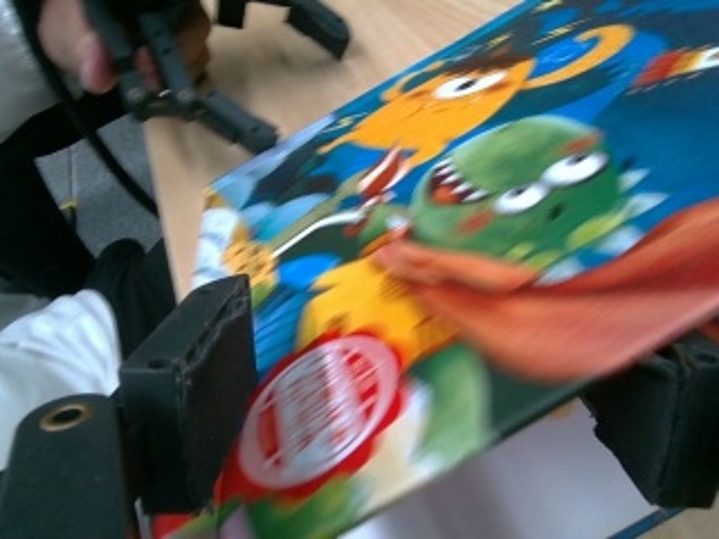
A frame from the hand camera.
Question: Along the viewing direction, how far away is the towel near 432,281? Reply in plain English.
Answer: I don't see the towel anywhere in the frame.

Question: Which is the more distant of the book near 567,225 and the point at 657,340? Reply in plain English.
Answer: The book near 567,225, by depth.

